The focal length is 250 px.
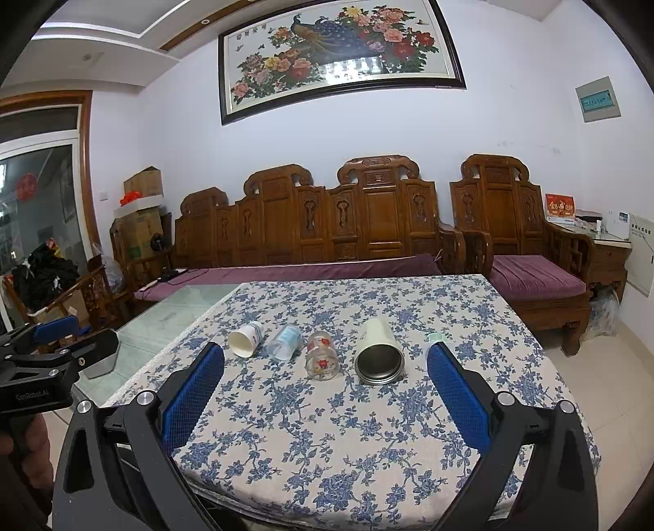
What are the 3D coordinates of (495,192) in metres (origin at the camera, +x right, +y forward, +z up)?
(1.084, 1.281, 0.525)

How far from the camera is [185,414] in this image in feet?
0.232

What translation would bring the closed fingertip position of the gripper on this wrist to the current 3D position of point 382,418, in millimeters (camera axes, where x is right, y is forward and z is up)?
(92, 227, -197)

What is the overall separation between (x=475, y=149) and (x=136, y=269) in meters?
2.594

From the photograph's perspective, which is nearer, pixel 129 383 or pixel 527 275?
pixel 129 383

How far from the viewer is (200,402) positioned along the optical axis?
3.28 inches

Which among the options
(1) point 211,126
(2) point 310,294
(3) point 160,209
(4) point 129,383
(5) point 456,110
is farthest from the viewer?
(3) point 160,209

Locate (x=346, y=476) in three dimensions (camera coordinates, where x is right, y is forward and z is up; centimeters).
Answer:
(2.8, 26.2, -27.5)

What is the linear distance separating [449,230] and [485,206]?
0.589 metres

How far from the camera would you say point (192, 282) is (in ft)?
5.120

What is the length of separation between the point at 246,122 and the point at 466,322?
6.239 ft

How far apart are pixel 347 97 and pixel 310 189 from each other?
0.712 meters

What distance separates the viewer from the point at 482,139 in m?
1.233

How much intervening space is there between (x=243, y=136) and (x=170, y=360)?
168.5 centimetres

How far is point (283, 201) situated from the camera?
5.494 ft

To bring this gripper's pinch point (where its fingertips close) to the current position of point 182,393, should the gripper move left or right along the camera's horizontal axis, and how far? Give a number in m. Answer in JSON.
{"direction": "left", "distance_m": 0.053}

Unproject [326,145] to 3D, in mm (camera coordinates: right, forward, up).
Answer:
(5, 1526, 868)

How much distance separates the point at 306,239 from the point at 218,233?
75.5 cm

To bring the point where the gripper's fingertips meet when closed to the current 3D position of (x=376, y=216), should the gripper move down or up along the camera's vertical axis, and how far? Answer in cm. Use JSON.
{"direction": "up", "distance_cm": 40.2}

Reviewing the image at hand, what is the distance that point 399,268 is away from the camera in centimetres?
130.1

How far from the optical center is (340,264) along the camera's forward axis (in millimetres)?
1506

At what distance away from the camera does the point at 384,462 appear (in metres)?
0.275

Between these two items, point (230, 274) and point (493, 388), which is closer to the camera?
point (493, 388)

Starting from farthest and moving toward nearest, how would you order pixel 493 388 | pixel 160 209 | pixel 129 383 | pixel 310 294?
1. pixel 160 209
2. pixel 310 294
3. pixel 129 383
4. pixel 493 388

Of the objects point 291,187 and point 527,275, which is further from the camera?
point 291,187

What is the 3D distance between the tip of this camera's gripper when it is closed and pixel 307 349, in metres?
0.384

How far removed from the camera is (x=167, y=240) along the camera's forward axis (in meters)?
2.029
